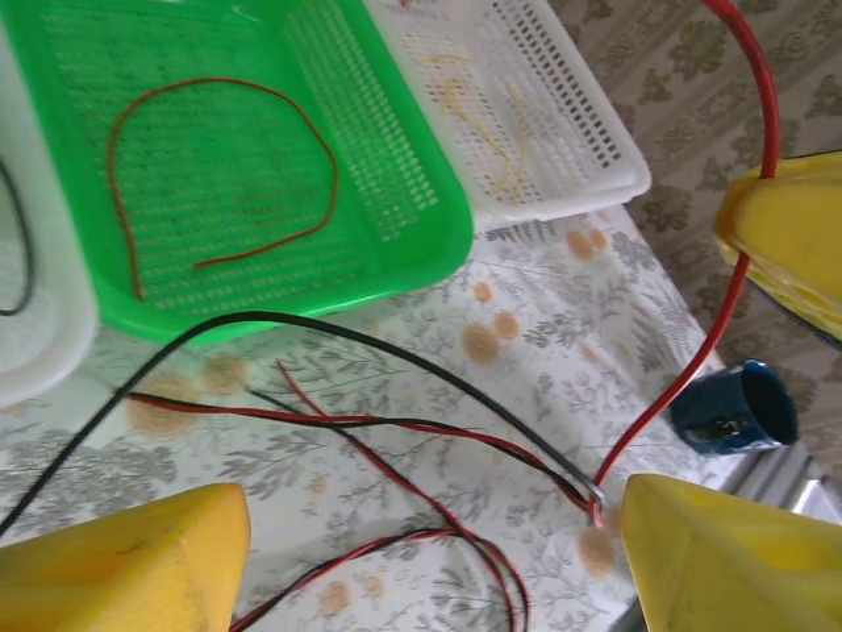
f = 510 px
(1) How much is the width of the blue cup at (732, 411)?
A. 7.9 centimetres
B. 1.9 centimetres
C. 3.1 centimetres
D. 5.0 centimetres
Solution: A.
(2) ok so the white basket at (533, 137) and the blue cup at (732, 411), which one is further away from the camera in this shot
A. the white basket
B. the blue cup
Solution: A.
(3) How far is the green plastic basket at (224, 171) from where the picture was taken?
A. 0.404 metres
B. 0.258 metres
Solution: A.
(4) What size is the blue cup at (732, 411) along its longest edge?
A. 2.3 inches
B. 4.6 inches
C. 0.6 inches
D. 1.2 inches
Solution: B.
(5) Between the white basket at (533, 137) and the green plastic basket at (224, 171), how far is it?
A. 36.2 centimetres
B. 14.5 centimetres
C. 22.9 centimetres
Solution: A.
